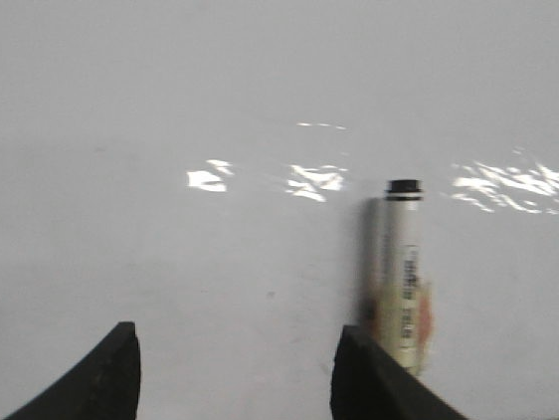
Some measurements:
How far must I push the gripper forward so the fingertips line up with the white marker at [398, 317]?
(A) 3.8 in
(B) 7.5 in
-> A
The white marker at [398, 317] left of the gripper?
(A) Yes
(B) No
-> B
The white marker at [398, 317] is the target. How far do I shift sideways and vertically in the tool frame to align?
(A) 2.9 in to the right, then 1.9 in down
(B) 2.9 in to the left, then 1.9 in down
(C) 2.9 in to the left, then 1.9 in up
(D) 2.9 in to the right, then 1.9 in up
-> A
